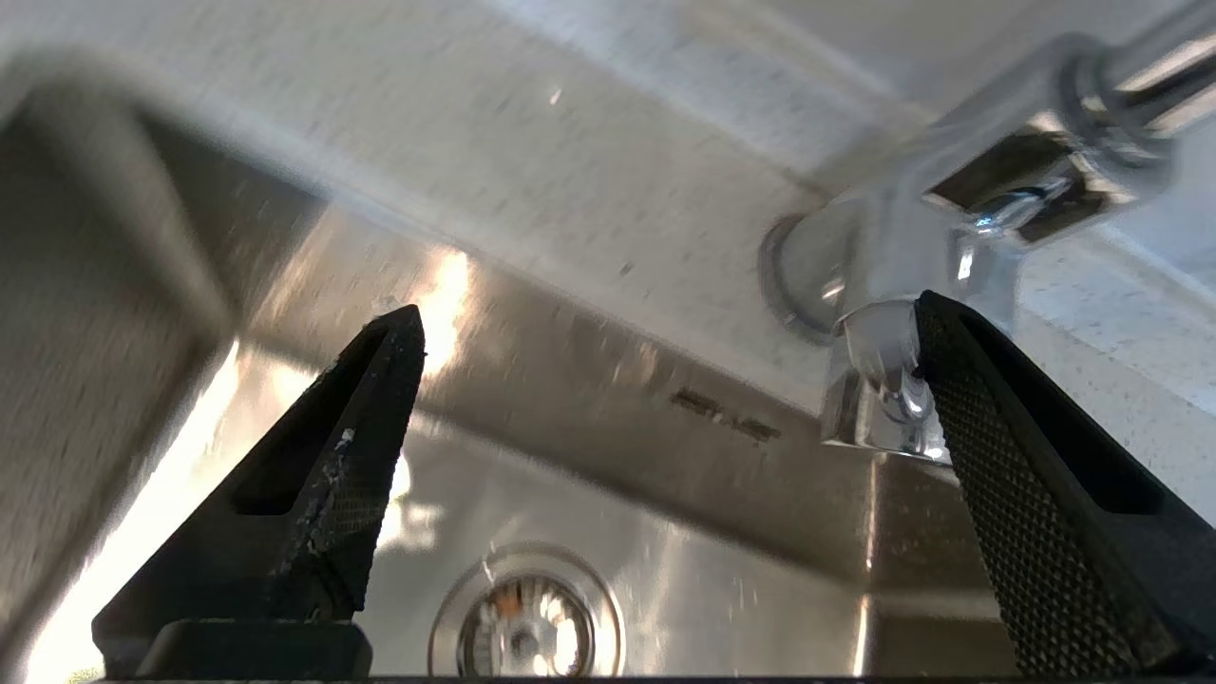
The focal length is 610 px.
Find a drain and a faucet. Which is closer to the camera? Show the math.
Drain: at (525, 623), depth ≈ 35.0 cm
Faucet: at (1049, 153), depth ≈ 15.5 cm
Comparison: 15.5 < 35.0
Closer: faucet
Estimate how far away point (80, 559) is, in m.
0.26
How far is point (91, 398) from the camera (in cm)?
21.3
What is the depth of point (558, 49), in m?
0.19
